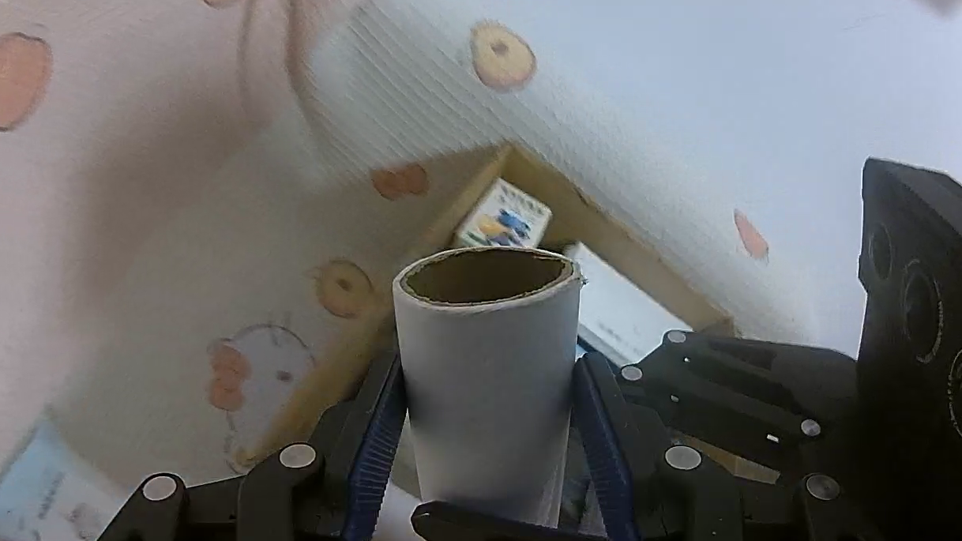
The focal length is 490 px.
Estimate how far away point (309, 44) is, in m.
0.36
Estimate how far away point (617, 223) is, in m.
0.38
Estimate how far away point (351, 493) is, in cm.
7.2
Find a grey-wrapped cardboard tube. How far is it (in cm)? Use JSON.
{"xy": [488, 387], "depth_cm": 10.5}
